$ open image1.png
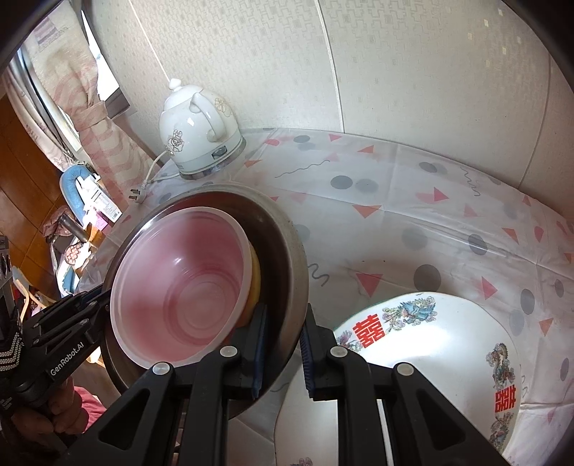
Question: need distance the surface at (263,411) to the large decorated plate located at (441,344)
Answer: About 16.5 cm.

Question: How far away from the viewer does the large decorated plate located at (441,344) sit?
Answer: About 13.1 cm.

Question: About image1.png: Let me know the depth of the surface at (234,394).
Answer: About 6.5 cm.

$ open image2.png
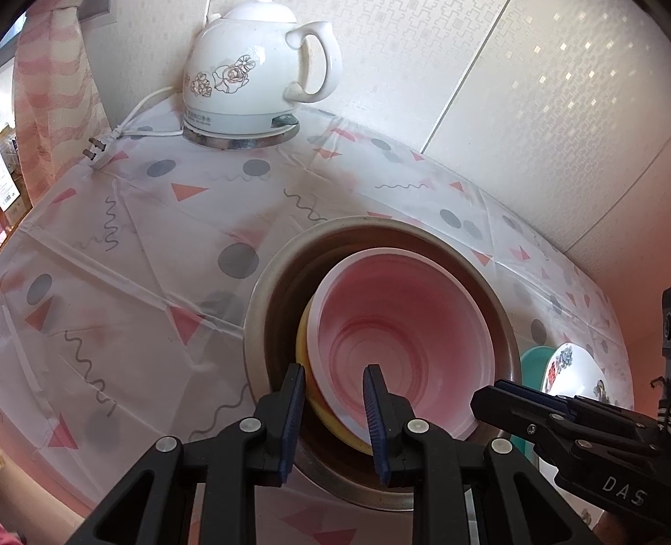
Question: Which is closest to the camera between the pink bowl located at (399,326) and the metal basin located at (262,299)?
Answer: The metal basin.

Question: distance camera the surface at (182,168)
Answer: About 23.9 cm.

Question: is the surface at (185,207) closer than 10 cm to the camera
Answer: No.

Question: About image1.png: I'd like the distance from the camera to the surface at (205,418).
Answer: About 4.5 cm.

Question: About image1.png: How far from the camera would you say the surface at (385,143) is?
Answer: About 32.1 cm.

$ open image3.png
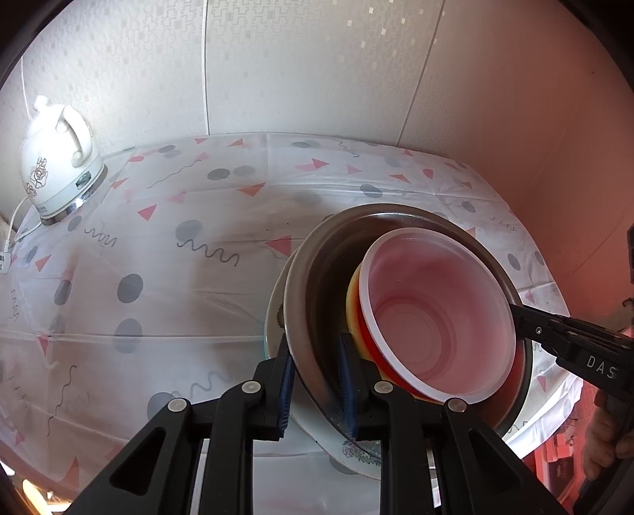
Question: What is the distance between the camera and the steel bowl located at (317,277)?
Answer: About 13.2 cm.

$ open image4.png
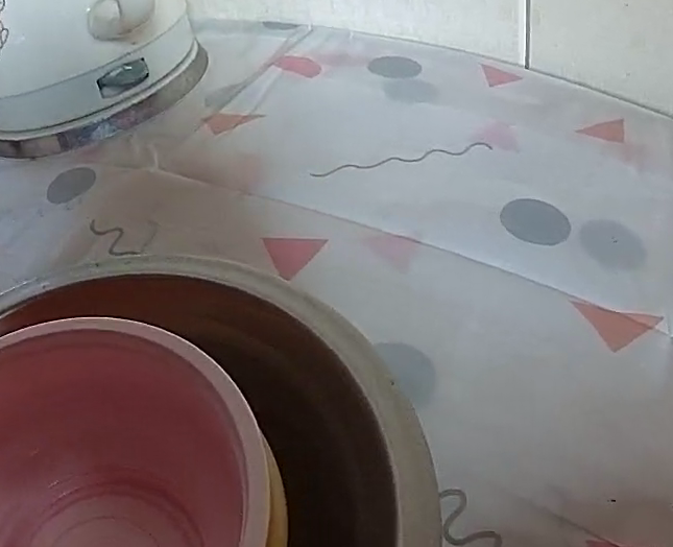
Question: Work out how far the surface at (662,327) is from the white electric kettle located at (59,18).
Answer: About 31.2 cm.

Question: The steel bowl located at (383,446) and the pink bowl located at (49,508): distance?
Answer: About 10.6 cm.

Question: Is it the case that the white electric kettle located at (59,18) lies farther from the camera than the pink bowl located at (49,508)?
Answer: Yes.

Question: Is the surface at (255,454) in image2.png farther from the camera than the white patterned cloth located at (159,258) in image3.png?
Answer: No.

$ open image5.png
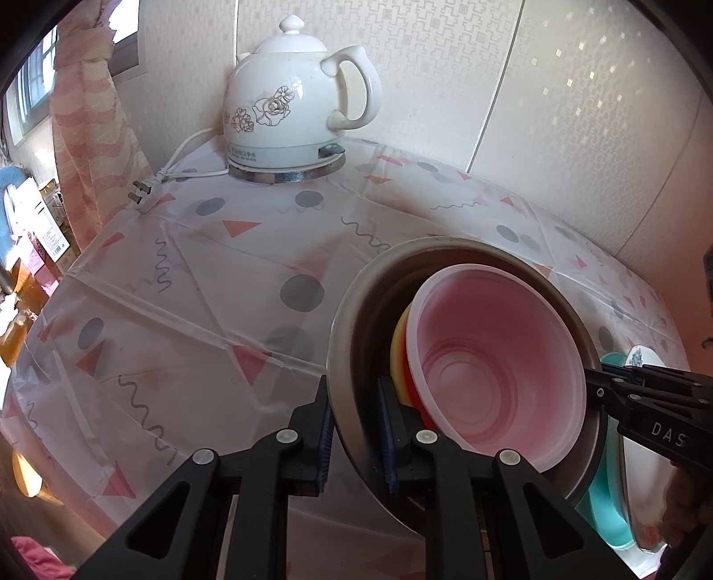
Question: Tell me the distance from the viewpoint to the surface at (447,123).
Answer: About 31.5 cm.

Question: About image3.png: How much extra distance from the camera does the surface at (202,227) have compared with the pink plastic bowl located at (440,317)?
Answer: About 6.2 cm.

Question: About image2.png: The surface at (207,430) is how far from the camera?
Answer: About 12.8 cm.

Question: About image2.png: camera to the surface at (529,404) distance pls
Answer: About 9.9 cm.

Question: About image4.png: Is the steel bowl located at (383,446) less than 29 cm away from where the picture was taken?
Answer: Yes.

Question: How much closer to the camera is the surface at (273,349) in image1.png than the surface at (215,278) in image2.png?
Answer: 8.7 cm.

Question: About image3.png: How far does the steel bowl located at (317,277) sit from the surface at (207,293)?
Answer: About 11.0 cm.

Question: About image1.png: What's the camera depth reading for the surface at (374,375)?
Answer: About 6.8 cm.

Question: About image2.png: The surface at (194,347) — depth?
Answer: About 15.3 cm.

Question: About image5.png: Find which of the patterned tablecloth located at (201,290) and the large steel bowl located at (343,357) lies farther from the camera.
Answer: The patterned tablecloth.

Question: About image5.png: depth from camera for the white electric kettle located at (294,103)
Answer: About 20.2 cm.

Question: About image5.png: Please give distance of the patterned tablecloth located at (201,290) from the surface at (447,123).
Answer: About 38.5 cm.

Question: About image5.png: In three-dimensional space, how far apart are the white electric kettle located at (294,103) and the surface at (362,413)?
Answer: About 26.6 cm.

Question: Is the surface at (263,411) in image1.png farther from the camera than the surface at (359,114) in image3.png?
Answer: No.

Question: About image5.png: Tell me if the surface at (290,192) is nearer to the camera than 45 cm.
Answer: Yes.

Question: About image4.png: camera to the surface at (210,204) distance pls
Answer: About 29.2 cm.

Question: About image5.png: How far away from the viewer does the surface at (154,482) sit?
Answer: About 10.0 cm.

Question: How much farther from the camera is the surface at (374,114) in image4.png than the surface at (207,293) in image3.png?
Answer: 14.6 cm.

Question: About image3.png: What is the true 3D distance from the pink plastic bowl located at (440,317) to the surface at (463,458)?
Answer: About 13.6 cm.

